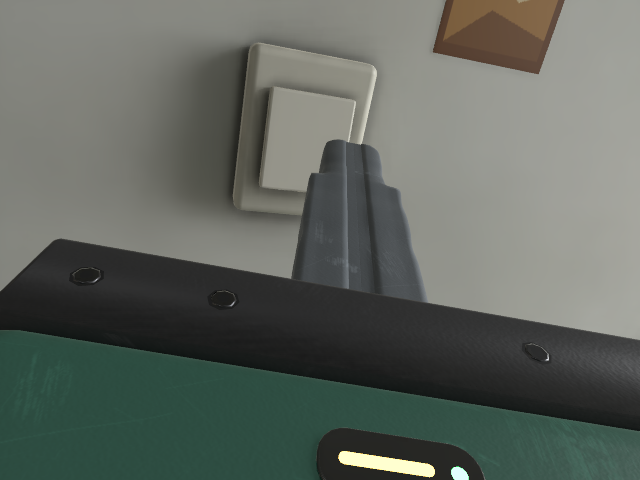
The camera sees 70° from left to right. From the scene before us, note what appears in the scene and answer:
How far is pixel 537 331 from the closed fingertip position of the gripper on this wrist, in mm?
118

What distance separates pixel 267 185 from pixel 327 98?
6.7 cm

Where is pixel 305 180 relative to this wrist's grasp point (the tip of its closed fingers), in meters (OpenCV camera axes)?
(-0.021, -0.011, 0.119)

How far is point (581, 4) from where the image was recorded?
1.076 feet

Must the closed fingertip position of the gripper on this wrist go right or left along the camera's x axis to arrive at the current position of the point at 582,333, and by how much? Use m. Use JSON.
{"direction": "right", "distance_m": 0.035}

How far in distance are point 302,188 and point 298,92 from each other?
0.061 m

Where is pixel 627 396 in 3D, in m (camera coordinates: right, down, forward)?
(0.046, 0.023, 0.068)

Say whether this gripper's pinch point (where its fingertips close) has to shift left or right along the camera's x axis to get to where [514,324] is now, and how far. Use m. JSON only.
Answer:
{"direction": "right", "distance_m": 0.023}

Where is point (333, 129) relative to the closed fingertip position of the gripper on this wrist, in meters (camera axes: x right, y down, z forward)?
(-0.002, -0.044, 0.112)

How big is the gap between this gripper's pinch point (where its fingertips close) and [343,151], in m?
0.019

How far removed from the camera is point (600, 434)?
0.060 m

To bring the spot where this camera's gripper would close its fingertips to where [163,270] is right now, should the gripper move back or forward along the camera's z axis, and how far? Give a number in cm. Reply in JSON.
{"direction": "back", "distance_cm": 11.0}

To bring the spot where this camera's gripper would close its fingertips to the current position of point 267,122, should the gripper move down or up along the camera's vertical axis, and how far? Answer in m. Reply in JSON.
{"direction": "up", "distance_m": 0.046}

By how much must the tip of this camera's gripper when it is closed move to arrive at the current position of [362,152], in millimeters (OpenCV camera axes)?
(5, -4, -16)

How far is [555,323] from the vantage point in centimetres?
46.5

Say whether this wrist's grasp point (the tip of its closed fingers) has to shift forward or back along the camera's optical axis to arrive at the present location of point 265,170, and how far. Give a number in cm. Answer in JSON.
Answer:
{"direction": "forward", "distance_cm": 11.0}

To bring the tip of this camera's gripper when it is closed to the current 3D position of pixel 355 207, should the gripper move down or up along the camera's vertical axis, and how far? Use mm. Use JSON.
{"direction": "down", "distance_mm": 19}

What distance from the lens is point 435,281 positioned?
1.337ft

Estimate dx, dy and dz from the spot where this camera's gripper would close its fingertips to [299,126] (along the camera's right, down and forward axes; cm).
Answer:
(-2.4, -4.4, 10.6)

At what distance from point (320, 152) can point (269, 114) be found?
4.1cm
